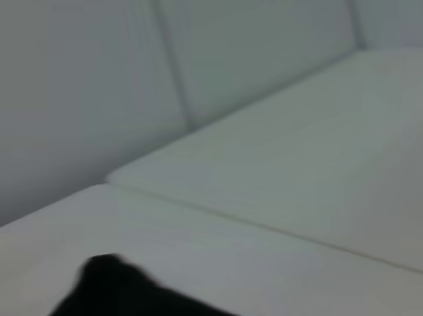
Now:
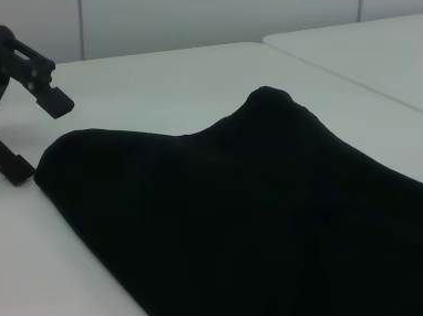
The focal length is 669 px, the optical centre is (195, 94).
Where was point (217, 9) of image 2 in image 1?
[53, 163]
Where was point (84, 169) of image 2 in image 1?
out of view
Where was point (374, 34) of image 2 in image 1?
[205, 143]
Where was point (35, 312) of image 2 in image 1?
out of view
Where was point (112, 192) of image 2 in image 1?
out of view
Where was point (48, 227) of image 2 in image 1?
out of view
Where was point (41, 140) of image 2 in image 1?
out of view
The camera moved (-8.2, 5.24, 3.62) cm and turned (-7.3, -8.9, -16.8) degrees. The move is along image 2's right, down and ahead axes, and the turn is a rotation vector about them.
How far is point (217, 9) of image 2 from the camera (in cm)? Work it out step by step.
In image 1: (53, 163)
Lens distortion: small
Corrected for the turn = (53, 163) rotated by (7.3, 8.9, 16.8) degrees = (157, 50)
Disparity in x = 157 - 217 = -60 px
Pixels from centre = 157 - 195 = -38 px
Depth = (focal length * move right - pixels from centre * move ahead) / disparity = (669 * (-8.2) - (-38) * 3.62) / (-60) = (-5485.8 - (-137.56)) / (-60) = -5348.24 / (-60) = 89.1 cm
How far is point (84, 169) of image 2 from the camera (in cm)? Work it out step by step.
In image 1: out of view, so can't triangulate
Depth by eye ~ 48.0 cm
